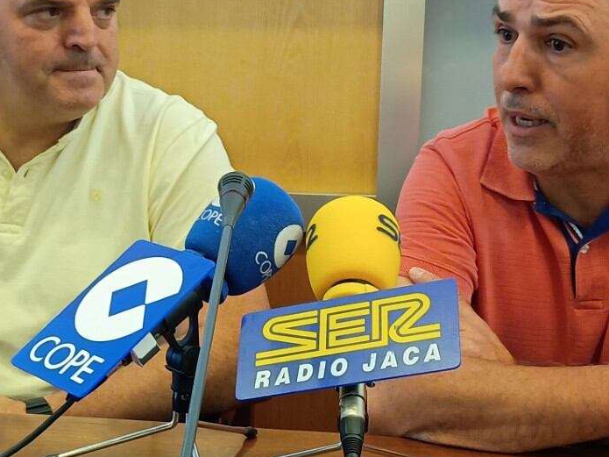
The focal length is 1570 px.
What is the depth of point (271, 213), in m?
1.339
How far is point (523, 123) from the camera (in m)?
1.806
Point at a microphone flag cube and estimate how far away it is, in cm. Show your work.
Location: (349, 339)
Edge pixels: (239, 361), (456, 319)
Size in the image = √((456 − 239)² + (361 − 319)²) = 221 px
Physical size ≈ 17.1 cm
Distance from the camera = focal length × physical size / size in the image = 1570 × 17.1 / 221 = 121.5 cm
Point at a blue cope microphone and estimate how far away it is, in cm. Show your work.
Location: (159, 293)
Edge pixels: (31, 374), (297, 205)
Size in the image = √((297 − 31)² + (374 − 205)²) = 315 px
Physical size ≈ 26.6 cm
Distance from the camera = focal length × physical size / size in the image = 1570 × 26.6 / 315 = 132.6 cm
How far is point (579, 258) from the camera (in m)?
1.839
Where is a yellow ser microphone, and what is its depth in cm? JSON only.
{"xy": [349, 274], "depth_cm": 131.9}
